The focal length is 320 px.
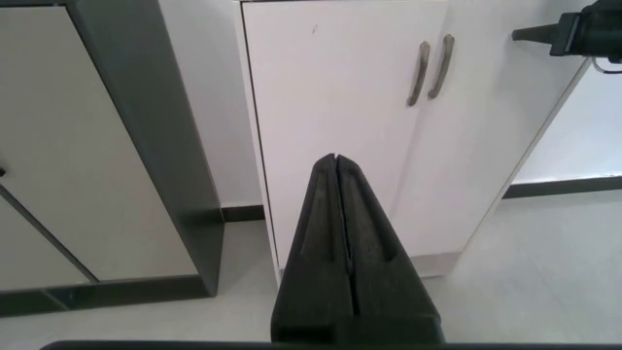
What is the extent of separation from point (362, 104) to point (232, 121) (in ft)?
1.576

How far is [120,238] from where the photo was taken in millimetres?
735

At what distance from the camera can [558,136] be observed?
1.101m

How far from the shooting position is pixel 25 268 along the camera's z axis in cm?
79.2

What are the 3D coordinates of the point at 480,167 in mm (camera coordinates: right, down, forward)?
(371, -29, 684)

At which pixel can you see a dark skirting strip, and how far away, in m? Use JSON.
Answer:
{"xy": [563, 187], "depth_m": 1.282}

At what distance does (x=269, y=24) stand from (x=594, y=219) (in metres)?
1.450

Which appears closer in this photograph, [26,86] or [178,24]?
[26,86]

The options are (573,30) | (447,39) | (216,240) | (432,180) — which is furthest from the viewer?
(216,240)

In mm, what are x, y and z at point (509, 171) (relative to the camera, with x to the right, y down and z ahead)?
(447, -21, 702)

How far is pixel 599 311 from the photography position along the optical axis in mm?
992

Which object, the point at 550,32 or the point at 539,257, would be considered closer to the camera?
the point at 550,32

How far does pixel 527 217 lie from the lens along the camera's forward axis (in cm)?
122.0

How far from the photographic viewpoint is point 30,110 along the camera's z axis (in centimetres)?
48.4

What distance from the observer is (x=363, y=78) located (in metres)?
0.497

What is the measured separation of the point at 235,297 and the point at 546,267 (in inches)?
41.79

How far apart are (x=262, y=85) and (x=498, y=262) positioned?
3.425ft

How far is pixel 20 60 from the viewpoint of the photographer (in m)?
0.429
